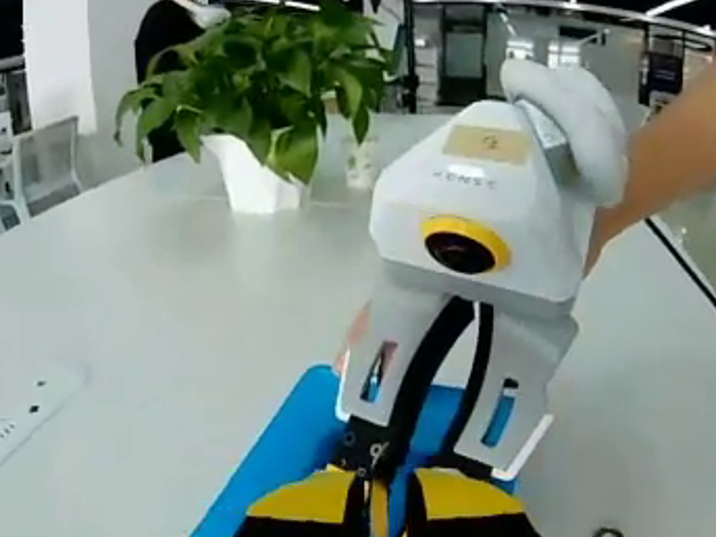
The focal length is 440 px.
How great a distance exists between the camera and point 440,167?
121 mm

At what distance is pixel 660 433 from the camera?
0.231 metres

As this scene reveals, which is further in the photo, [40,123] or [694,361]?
[40,123]

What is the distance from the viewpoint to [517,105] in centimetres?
12.9

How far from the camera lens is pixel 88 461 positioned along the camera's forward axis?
0.777 ft

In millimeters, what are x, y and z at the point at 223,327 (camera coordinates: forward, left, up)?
(383, 122, -53)

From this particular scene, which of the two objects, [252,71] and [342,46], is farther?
[342,46]

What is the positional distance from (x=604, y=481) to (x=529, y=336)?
0.141m

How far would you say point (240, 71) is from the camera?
1.647 ft

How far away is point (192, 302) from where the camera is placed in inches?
16.77

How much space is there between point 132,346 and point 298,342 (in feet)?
0.512

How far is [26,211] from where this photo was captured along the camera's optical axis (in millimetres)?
1786

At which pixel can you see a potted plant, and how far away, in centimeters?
[265, 94], 52.3 centimeters

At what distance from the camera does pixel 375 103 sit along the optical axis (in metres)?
0.613

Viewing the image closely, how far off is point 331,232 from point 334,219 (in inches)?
1.93

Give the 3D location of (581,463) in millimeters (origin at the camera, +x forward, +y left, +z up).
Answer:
(225, -136, -120)

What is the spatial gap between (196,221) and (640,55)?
6077mm

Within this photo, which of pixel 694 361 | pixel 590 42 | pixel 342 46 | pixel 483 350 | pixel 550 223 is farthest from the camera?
pixel 590 42
